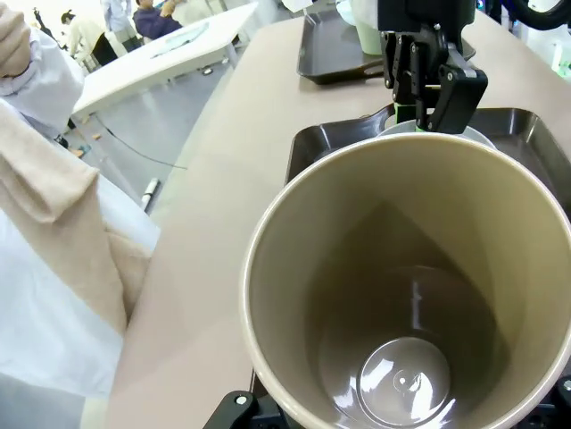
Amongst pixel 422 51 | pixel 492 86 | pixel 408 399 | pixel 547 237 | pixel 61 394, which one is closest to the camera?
pixel 547 237

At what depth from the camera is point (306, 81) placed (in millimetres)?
466

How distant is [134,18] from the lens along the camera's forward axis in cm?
284.8

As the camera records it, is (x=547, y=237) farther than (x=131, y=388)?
No

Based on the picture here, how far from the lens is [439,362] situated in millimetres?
120

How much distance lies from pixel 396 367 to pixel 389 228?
0.064m

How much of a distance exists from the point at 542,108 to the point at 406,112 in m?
0.250

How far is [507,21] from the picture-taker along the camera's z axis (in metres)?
1.654

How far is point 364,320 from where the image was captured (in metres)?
0.127

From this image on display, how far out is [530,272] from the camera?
73 millimetres

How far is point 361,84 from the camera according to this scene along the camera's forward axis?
0.426m

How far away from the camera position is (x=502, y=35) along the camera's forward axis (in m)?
0.468

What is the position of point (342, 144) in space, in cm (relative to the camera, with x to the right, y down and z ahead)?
(6.1, -8.0, 33.5)

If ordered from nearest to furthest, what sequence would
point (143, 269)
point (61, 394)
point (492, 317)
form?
point (492, 317)
point (143, 269)
point (61, 394)

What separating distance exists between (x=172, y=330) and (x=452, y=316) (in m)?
0.219

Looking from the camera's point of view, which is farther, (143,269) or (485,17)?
(485,17)

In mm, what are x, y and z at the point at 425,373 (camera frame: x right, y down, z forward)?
(60, 66, 119)

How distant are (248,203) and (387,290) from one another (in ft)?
0.714

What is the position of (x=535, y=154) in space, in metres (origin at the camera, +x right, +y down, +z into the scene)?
(0.260, -0.068, 0.259)

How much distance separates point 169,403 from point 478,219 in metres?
0.238

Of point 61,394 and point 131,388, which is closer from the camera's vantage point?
point 131,388

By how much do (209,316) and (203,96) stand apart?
2.846 m

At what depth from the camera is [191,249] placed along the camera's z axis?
1.000 ft
